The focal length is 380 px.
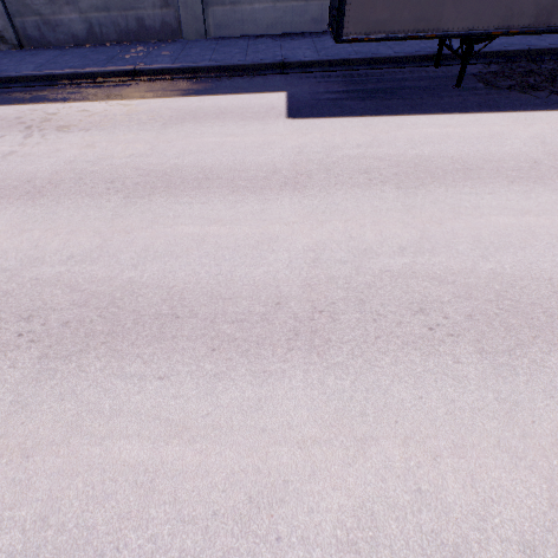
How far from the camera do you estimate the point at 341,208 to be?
6.64 metres

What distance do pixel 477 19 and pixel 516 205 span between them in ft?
21.0

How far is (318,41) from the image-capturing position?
1536 centimetres

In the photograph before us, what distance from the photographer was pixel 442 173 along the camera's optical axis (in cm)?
756

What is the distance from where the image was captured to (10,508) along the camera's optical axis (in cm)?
294

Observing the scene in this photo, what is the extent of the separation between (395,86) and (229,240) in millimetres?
8576

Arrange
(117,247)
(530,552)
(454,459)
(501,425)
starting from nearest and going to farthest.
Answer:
(530,552) < (454,459) < (501,425) < (117,247)

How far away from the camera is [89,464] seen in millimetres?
3251

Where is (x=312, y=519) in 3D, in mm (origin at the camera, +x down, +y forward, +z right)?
(1967, 2942, 271)

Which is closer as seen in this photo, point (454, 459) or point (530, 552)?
point (530, 552)

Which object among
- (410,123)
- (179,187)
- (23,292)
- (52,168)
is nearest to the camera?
(23,292)

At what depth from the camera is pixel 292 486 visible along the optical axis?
314 cm

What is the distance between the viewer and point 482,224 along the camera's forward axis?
245 inches

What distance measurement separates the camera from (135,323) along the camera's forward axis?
4612 mm

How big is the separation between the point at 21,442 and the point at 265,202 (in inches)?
198

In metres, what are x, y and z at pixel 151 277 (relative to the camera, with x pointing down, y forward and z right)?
(-0.01, 5.30, -1.82)

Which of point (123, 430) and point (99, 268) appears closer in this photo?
point (123, 430)

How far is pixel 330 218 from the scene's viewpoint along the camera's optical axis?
642cm

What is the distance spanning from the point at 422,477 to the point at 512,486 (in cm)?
72

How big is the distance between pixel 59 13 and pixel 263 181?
15.1 metres

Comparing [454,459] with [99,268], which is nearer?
[454,459]

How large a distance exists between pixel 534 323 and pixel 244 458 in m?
3.72

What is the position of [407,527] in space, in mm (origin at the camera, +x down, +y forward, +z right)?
(1986, 2915, 1016)
